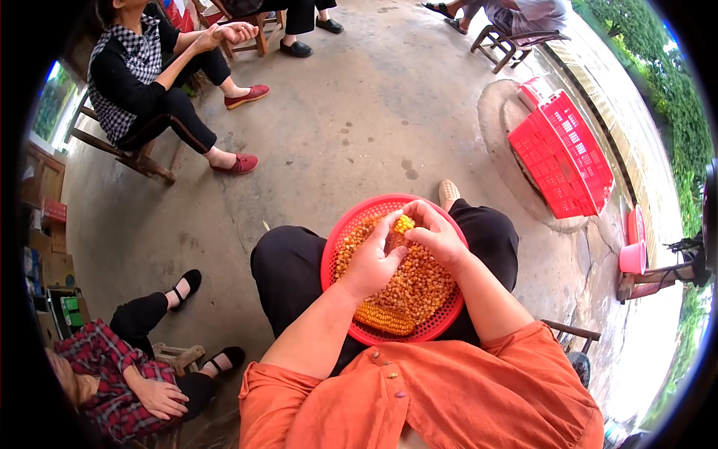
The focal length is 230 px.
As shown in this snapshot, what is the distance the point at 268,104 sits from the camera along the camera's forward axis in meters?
0.945

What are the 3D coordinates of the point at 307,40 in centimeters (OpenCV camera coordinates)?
(-39.3, -108.7, 106.2)

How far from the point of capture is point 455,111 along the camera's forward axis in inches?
42.00

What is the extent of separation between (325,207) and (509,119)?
43.97 inches

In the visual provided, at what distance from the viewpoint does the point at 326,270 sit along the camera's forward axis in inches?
16.41

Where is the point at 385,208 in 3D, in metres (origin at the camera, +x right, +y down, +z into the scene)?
(0.027, -0.019, 0.475)

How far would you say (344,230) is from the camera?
0.461 metres

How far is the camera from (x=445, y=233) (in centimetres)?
36.6

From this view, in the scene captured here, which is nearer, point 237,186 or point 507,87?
point 237,186

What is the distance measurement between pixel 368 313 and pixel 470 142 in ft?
3.131

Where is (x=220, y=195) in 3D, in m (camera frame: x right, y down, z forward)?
(-0.645, -0.096, 0.831)

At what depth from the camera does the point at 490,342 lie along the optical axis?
33.0 cm

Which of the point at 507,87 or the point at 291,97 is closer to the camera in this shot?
the point at 291,97

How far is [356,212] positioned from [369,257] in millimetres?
117

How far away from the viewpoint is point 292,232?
0.427 m

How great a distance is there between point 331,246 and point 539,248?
1125 mm

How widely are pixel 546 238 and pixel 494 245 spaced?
0.953 metres

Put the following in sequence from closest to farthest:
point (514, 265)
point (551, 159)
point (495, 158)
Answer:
point (514, 265)
point (551, 159)
point (495, 158)

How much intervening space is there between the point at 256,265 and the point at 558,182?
126.3 centimetres

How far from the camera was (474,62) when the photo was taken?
1.228m

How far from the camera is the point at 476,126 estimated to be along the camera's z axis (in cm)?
106.0

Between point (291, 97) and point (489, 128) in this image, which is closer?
point (291, 97)

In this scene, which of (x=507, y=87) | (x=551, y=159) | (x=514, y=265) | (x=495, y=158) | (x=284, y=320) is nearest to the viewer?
(x=284, y=320)
